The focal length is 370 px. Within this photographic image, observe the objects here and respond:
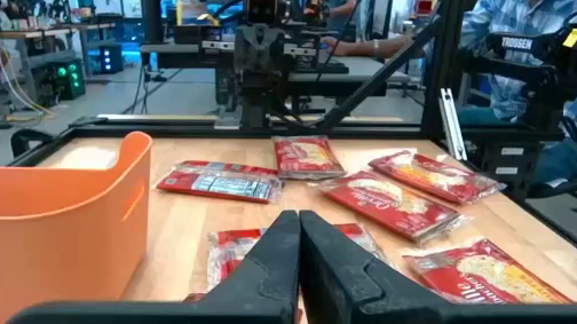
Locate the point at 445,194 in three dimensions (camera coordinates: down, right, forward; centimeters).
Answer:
(4.4, 21.3, 51.7)

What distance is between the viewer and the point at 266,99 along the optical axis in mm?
732

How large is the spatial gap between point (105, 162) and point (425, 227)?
49.9 centimetres

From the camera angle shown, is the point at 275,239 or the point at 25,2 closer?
the point at 275,239

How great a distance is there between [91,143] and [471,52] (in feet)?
2.641

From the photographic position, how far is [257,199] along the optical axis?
491mm

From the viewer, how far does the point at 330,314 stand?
0.073 metres

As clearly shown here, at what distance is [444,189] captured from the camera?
526 mm

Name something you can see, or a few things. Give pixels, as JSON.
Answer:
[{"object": "person", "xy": [536, 26]}]

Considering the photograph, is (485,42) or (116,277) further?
(485,42)

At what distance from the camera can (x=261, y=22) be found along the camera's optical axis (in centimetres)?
57.8

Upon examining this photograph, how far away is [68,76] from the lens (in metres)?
4.480

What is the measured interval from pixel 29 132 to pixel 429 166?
68.6cm

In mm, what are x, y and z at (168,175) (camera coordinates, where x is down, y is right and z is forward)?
(20, -177, 537)

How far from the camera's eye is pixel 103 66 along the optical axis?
16.761 feet

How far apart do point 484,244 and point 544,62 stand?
44.7 cm

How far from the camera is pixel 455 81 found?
751mm

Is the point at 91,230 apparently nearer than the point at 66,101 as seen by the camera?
Yes
